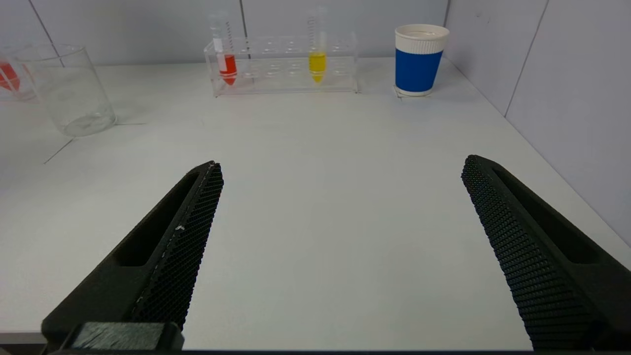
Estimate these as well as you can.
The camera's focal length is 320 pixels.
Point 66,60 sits 384 mm from the camera.
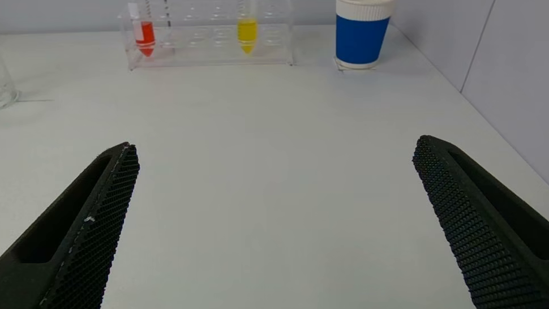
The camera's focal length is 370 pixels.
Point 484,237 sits 88 mm from the camera.
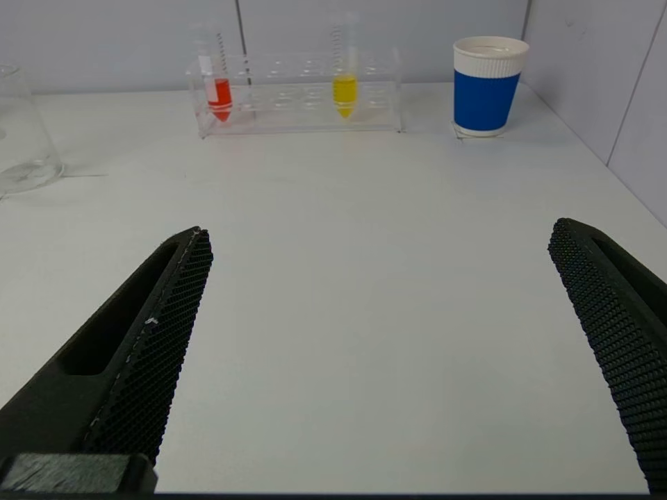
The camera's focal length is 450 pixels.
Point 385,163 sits 464 mm from the camera.
